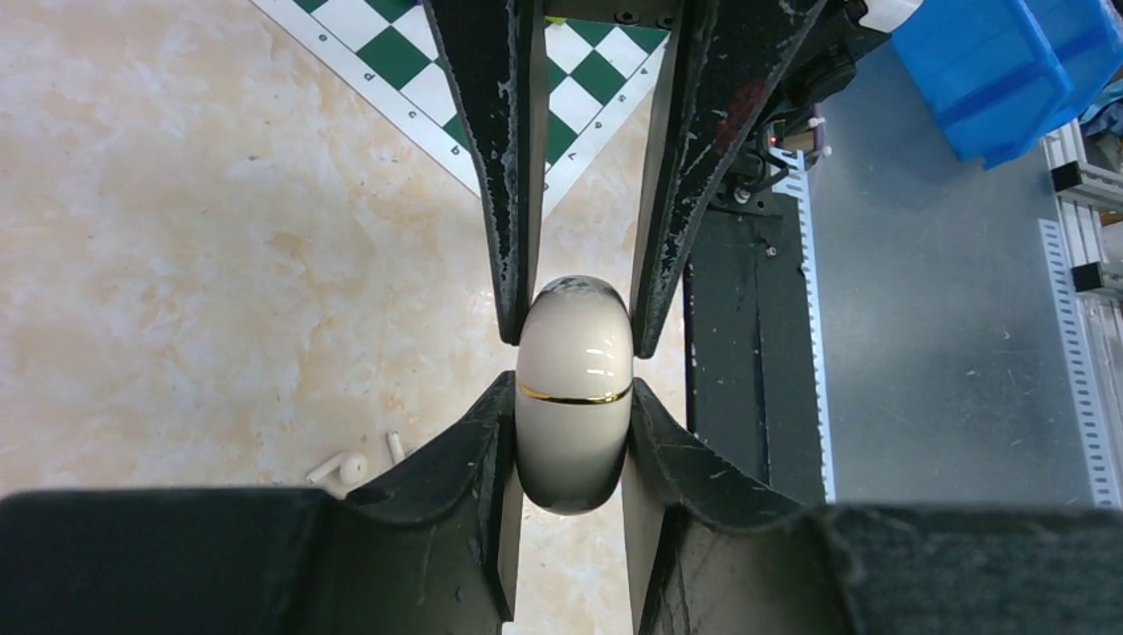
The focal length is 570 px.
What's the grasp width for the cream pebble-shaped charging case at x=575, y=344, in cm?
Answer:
~2.1 centimeters
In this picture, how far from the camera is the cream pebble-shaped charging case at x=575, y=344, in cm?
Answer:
~10.3 centimeters
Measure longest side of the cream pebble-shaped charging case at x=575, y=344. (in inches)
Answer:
~1.8 inches
